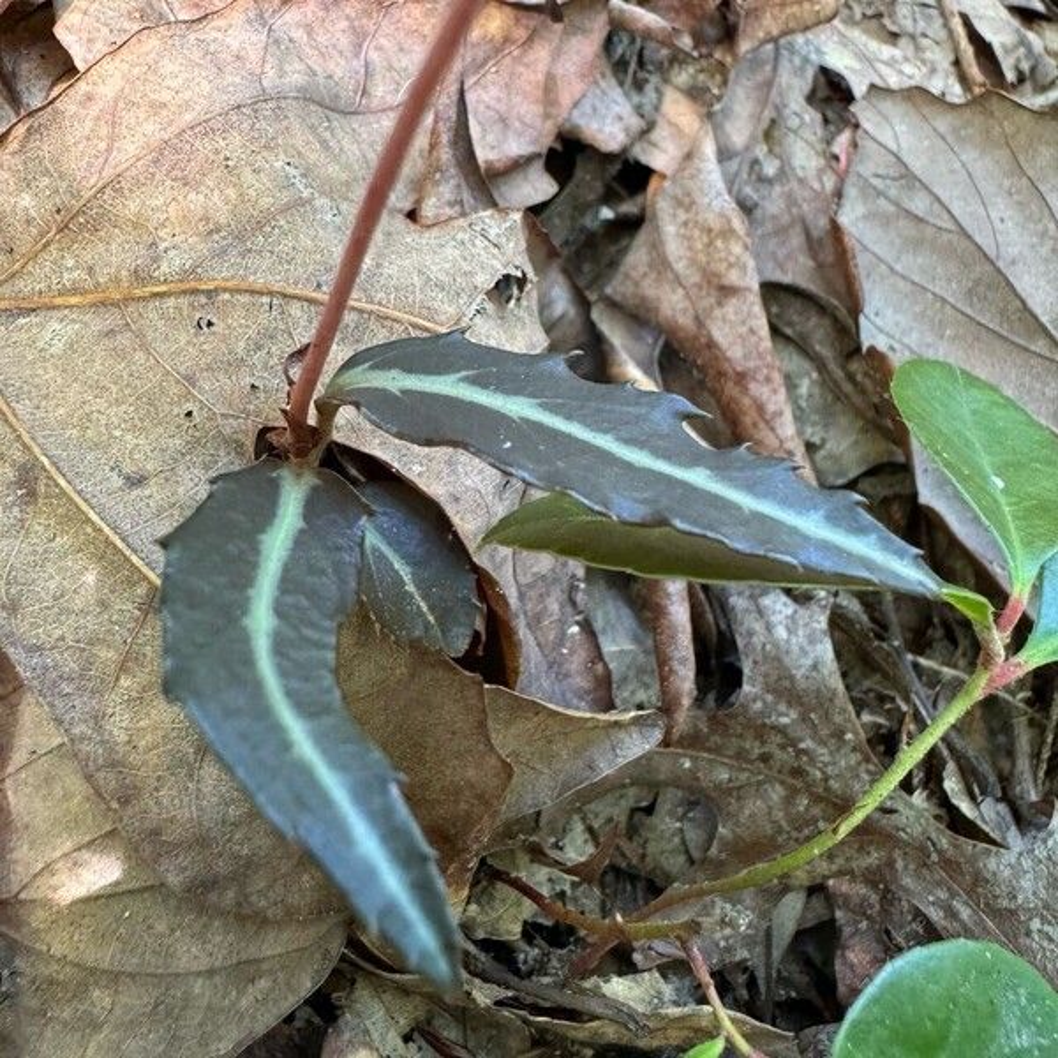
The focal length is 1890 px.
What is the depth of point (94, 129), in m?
0.129
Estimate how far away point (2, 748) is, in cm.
12.2
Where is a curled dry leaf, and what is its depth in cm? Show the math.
Pixel: (709, 298)
Opposite edges: (667, 182), (773, 454)
Size in the image = √((773 − 667)² + (454 − 182)²) = 292 px
Real size ≈ 2.4 cm
Distance from the camera = focal length × real size ÷ size in the image = 1890 × 2.4 ÷ 292 = 15.5 cm
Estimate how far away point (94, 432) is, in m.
0.122
